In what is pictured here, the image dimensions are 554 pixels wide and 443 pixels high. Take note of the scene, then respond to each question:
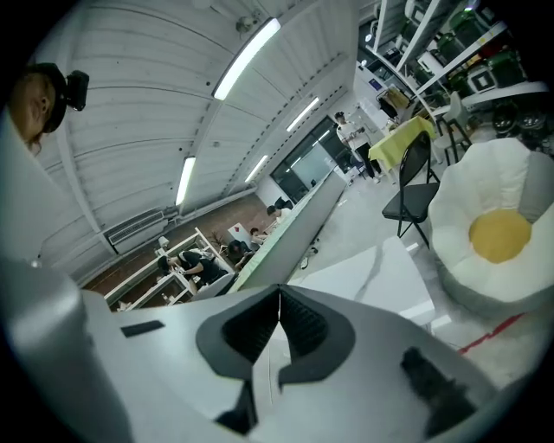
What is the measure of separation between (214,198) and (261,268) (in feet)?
16.97

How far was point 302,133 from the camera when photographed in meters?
4.18

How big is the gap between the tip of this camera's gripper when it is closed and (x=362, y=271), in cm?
70.2

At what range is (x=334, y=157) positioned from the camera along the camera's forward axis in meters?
4.24

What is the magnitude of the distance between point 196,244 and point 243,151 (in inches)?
117.38

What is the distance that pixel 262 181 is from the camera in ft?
16.45

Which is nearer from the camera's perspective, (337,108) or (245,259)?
(245,259)

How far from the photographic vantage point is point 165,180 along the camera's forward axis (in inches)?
83.01

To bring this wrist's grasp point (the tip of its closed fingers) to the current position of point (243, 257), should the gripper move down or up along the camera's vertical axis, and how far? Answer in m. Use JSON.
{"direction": "down", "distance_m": 0.778}

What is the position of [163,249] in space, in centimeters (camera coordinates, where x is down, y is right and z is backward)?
(64.4, -260.4, -231.1)

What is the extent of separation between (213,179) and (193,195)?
751 mm

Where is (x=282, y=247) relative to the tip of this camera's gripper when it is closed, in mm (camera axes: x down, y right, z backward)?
(-25, 10, -32)

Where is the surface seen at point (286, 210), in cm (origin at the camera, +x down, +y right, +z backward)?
(-17.7, 11.1, -225.4)

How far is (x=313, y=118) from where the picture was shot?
386.2 cm

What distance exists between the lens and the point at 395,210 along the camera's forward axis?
2.538 ft

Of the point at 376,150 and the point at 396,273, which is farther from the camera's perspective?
the point at 376,150

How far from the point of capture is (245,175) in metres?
4.49

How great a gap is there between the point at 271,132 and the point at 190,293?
15.161 ft

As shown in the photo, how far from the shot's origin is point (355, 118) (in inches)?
127.79

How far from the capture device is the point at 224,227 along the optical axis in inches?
167.10

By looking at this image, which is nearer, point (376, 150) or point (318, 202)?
point (318, 202)

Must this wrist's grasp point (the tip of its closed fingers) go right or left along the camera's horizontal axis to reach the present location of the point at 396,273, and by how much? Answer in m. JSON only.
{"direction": "right", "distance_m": 0.510}

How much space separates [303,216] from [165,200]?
145.52 inches

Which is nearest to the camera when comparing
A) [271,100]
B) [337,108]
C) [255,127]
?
[271,100]

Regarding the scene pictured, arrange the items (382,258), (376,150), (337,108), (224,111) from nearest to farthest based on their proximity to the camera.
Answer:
(382,258) → (376,150) → (224,111) → (337,108)

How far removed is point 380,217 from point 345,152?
3.51 metres

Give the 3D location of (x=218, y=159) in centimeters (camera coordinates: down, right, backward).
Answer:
(-157.3, -156.7, -299.0)
